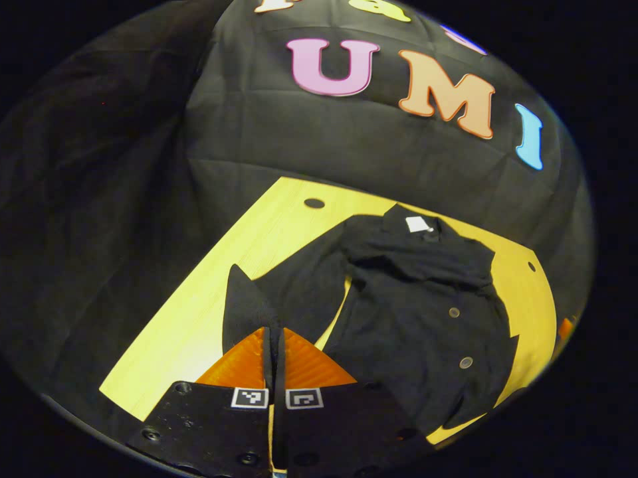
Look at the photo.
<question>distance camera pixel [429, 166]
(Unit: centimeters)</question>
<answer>About 61.0 cm from the camera.</answer>
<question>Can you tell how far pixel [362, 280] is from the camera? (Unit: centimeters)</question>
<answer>Pixel [362, 280] sits about 31.4 cm away.</answer>
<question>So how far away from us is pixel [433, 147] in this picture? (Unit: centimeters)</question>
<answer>Around 56.6 cm.</answer>
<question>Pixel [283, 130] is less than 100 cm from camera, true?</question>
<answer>Yes.</answer>
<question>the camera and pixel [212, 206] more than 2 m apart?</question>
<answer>No.</answer>
